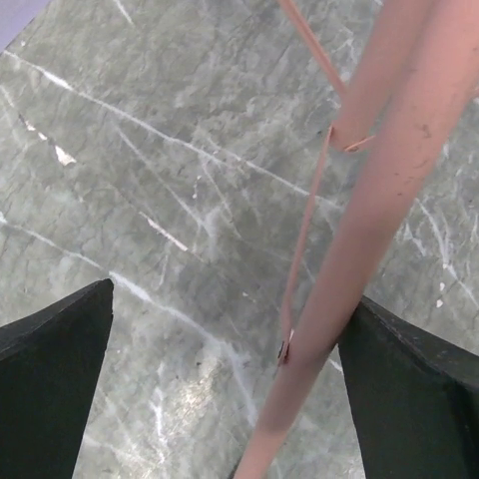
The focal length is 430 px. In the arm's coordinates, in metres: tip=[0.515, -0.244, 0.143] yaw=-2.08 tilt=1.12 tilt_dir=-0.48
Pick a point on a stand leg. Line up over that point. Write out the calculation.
Stand leg: pixel (466, 25)
Where the gripper would land: (242, 314)
Error right in the image ≈ 0.049 m
Error up in the image ≈ 0.037 m
Image right, in the arm's axes = (cos(yaw), sin(yaw)) = (cos(-2.08), sin(-2.08)) = (-0.487, -0.873)
Image up, in the arm's axes = (-sin(yaw), cos(yaw)) = (0.873, -0.487)
Move = error right × image right + error up × image up = 0.049 × (-0.487, -0.873) + 0.037 × (0.873, -0.487) = (0.008, -0.061) m
Target = tip + move = (0.515, -0.244) + (0.008, -0.061) = (0.523, -0.305) m
Distance to move = √(0.008² + (-0.061)²) = 0.062 m
Lined up to begin with (within 0.02 m)? 0.062 ≥ 0.02, so no
